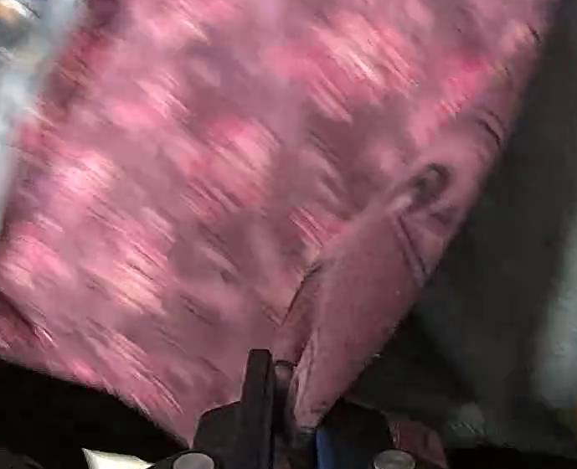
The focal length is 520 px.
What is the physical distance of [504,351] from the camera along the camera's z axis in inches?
6.32

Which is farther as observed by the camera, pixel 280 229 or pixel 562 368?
pixel 280 229

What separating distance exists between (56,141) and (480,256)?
0.342 meters

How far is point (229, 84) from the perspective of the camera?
27.5 cm

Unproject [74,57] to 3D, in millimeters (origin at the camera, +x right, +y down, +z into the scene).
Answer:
(-186, -154, 405)

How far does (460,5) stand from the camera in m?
0.201

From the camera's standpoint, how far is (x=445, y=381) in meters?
0.171

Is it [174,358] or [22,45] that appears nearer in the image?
[174,358]

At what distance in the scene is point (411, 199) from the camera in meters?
0.121

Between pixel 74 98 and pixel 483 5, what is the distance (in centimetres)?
32.7

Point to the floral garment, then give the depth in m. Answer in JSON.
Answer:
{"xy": [275, 110], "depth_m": 0.249}

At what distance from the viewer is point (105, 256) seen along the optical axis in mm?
302

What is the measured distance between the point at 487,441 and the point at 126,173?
25.3cm

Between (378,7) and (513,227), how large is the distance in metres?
0.127

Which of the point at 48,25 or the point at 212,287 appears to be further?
the point at 48,25

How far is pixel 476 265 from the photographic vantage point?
0.171 m

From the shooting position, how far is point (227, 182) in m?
0.254

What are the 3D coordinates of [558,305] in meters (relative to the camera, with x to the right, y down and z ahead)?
(0.088, 0.023, 0.152)
